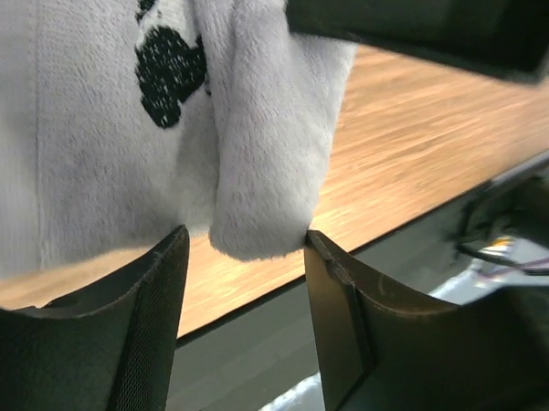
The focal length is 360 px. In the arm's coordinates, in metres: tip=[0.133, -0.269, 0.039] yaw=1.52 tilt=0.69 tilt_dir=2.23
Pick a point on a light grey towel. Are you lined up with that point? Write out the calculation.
Light grey towel: at (140, 104)
Going straight down, the gripper lands at: (249, 237)
Offset right in the image ~ -0.032 m
Offset up in the image ~ 0.054 m
Image right, in the arm's axes = (cos(yaw), sin(yaw)) = (cos(1.52), sin(1.52)) = (0.051, 0.999)
Image up, in the arm's axes = (-sin(yaw), cos(yaw)) = (-0.999, 0.051)
Move = offset right * image right + offset up * image up = -0.032 * (0.051, 0.999) + 0.054 * (-0.999, 0.051) = (-0.056, -0.029) m
New position = tip + move = (0.133, -0.269) + (-0.056, -0.029) = (0.077, -0.298) m
Distance to move = sqrt((-0.056)**2 + (-0.029)**2) = 0.063 m
Lined up (within 0.02 m)? 0.063 >= 0.02, so no
